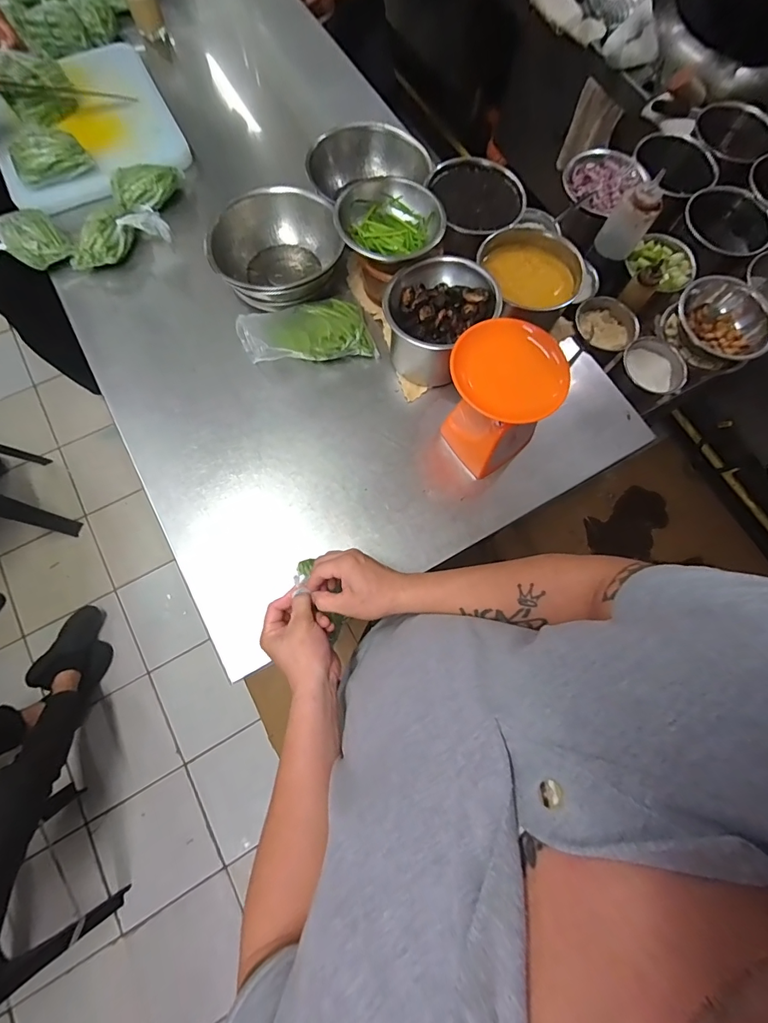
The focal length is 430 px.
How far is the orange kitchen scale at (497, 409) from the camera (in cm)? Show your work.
Opposite edges: (490, 319), (490, 474)
Actual span ≈ 23.4 cm
Apparent span = 474 - 319 = 155 px
Distance = focal length * actual span / apparent span = 430 * 23.4 / 155 = 64.9 cm
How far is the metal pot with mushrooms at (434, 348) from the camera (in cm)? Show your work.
Opposite edges: (442, 256), (442, 386)
Actual span ≈ 21.3 cm
Apparent span = 386 - 256 = 130 px
Distance = focal length * actual span / apparent span = 430 * 21.3 / 130 = 70.5 cm
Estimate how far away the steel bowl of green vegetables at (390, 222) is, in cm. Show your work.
Opposite edges: (334, 221), (446, 221)
Actual span ≈ 18.2 cm
Apparent span = 446 - 334 = 112 px
Distance = focal length * actual span / apparent span = 430 * 18.2 / 112 = 69.9 cm
